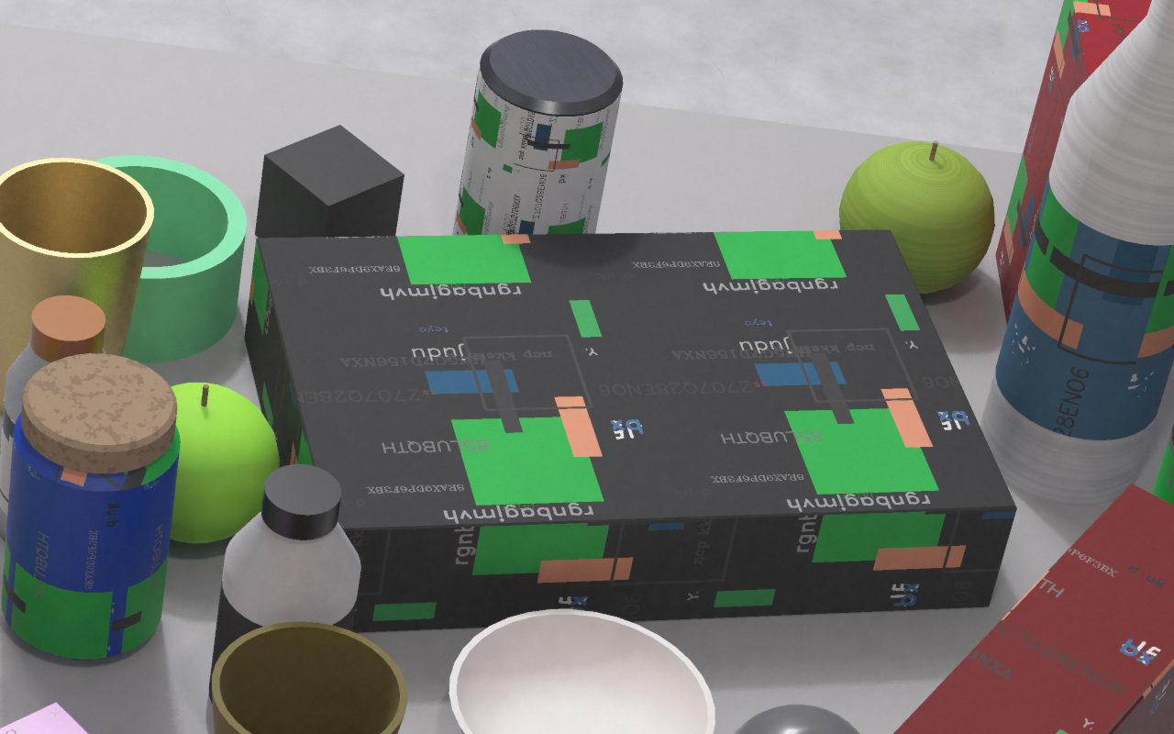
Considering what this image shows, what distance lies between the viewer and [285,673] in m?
1.49

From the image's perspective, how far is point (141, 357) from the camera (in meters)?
1.72

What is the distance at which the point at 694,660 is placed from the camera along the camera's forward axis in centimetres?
162.3

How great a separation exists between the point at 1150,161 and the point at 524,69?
29.3 cm

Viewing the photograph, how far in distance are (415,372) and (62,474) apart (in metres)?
0.20

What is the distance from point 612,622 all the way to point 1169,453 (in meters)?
0.24

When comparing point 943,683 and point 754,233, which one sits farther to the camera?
point 754,233

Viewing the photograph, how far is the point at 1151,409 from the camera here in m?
1.72

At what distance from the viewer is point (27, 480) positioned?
4.970 feet

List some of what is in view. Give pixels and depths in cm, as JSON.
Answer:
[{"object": "box", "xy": [628, 424], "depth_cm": 164.7}, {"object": "block", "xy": [328, 189], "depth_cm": 176.8}]

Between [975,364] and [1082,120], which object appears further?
[975,364]

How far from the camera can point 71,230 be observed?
1.67 metres

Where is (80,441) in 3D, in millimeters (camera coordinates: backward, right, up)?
(-1495, -198, -29)

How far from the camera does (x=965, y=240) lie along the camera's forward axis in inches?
71.42

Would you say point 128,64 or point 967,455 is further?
point 128,64

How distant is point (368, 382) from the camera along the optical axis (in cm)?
164.3

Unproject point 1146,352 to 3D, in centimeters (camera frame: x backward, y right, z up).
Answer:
(-169.1, 24.7, 0.6)

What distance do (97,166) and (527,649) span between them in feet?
0.93
